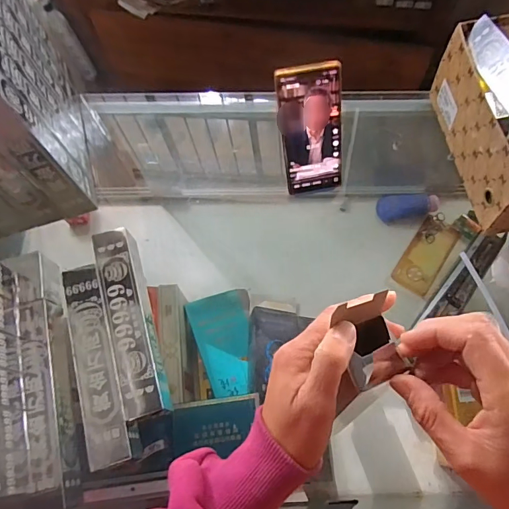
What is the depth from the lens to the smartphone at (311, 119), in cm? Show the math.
Edges: (307, 65), (315, 191)
Actual size across the line of sight ≈ 15.4 cm
Apparent size = √((315 - 307)² + (191 - 65)²) = 126 px
Focal length ≈ 410 px
Distance = focal length × actual size / apparent size = 410 × 15.4 / 126 = 50.1 cm
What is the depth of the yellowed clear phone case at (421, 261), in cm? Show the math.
Edges: (441, 216), (399, 285)
Actual size across the line of sight ≈ 15.7 cm
Apparent size = √((441 - 399)² + (285 - 216)²) = 81 px
Distance = focal length × actual size / apparent size = 410 × 15.7 / 81 = 79.5 cm
